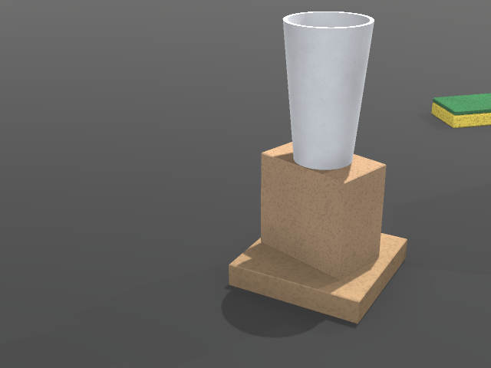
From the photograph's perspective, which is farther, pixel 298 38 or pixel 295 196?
pixel 295 196

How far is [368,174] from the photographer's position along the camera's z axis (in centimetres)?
53.0

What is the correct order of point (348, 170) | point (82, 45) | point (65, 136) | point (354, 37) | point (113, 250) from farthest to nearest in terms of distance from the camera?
point (82, 45)
point (65, 136)
point (113, 250)
point (348, 170)
point (354, 37)

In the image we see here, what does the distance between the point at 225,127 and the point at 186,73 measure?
11.71 inches

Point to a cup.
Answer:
(326,83)

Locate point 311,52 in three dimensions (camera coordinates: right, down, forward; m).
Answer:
(0.046, -0.092, 0.492)

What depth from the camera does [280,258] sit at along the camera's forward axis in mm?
576

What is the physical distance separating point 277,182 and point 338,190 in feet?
0.211

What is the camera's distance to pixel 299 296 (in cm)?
54.4

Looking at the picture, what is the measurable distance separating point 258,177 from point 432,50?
2.326 feet

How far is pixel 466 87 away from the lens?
3.654ft

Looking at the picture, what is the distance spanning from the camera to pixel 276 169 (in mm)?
561

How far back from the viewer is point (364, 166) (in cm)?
53.8

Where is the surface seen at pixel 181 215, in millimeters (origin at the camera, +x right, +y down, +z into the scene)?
(-64, 32, 697)

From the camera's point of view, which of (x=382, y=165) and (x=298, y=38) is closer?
(x=298, y=38)

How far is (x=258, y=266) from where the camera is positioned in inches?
22.26

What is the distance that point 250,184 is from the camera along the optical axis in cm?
76.7
